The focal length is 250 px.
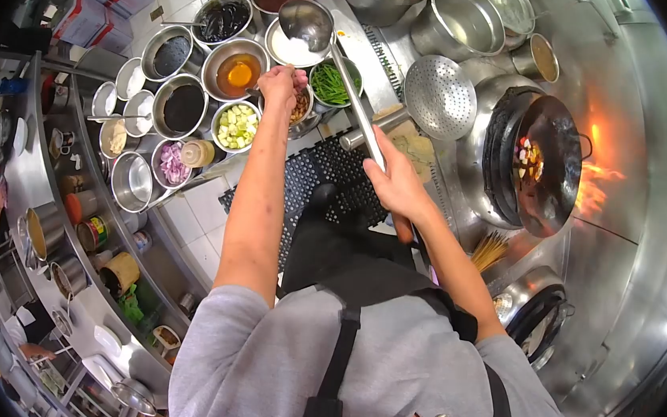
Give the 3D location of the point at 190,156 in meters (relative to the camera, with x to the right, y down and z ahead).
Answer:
(-0.280, -0.101, 0.412)

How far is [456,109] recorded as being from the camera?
59.9 cm

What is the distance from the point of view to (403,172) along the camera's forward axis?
1.146 ft

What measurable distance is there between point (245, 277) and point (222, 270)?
0.129 ft

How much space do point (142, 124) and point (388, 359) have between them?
72.9 cm

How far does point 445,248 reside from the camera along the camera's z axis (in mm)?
339

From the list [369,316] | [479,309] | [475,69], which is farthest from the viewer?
[475,69]

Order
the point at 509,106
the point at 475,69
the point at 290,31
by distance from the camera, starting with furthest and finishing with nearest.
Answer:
the point at 475,69 → the point at 509,106 → the point at 290,31

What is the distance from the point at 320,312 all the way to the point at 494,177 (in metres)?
0.605

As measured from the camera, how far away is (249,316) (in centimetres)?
23.7

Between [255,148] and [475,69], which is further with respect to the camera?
[475,69]

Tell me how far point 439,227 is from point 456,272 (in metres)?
0.079

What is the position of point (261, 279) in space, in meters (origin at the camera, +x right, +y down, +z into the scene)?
(-0.095, 0.093, 0.305)

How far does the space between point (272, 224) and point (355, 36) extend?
49.9 centimetres

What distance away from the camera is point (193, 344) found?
0.201m

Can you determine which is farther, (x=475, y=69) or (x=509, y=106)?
(x=475, y=69)

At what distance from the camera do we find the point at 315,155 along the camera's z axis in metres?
1.273

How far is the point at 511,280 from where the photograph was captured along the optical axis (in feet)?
2.457

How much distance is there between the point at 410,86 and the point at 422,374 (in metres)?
0.628

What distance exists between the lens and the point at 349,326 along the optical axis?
0.756 feet

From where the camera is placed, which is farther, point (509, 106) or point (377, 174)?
point (509, 106)

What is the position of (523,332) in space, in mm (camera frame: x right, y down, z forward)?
(791, 513, 688)

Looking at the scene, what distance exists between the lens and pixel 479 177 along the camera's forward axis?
2.026 ft
